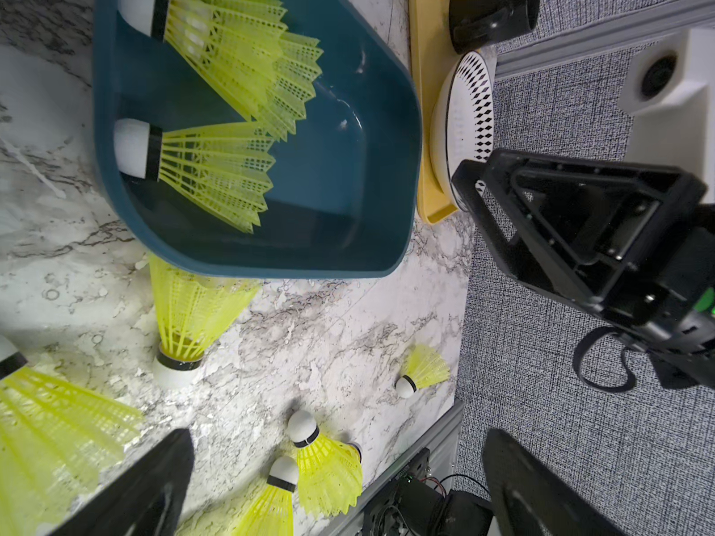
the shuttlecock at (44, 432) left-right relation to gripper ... Left
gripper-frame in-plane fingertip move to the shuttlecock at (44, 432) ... 12 centimetres left and 2 centimetres down
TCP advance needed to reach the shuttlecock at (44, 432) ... 2 centimetres
